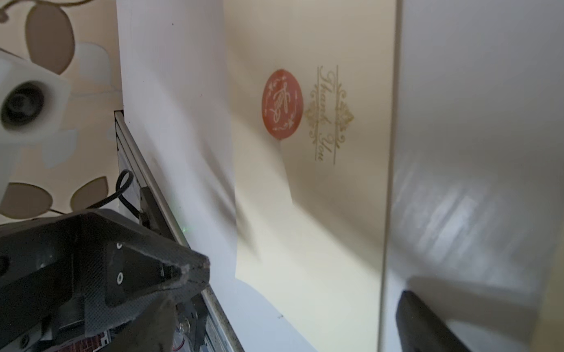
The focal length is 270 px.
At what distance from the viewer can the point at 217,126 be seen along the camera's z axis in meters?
0.188

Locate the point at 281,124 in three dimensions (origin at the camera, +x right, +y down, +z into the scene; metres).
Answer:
(0.000, -0.024, 0.132)

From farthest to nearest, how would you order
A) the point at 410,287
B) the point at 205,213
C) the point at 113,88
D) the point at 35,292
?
1. the point at 113,88
2. the point at 205,213
3. the point at 35,292
4. the point at 410,287

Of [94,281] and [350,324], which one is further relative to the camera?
[94,281]

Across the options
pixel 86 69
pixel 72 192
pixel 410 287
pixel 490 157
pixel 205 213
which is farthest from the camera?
pixel 72 192

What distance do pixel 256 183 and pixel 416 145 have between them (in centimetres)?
9.6

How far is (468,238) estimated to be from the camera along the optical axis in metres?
0.079

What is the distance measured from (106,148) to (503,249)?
635 millimetres

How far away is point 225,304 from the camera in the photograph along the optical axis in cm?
23.3

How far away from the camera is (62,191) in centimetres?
54.3

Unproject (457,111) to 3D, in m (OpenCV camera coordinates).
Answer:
(0.048, -0.017, 0.073)

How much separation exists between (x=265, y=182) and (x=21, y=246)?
12.5 cm

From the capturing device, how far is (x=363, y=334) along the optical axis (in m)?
0.118

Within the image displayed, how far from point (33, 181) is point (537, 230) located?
67.8 centimetres

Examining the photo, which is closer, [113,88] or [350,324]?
[350,324]

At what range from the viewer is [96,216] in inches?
6.63

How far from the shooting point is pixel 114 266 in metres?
0.166

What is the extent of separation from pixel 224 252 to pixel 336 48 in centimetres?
16.7

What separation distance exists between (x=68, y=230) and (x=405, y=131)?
0.188m

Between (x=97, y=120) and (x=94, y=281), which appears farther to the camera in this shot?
(x=97, y=120)

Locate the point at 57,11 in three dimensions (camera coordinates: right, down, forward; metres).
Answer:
(-0.341, -0.234, 0.401)

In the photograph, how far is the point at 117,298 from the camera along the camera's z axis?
16.6 centimetres

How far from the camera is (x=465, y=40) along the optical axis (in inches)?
2.66
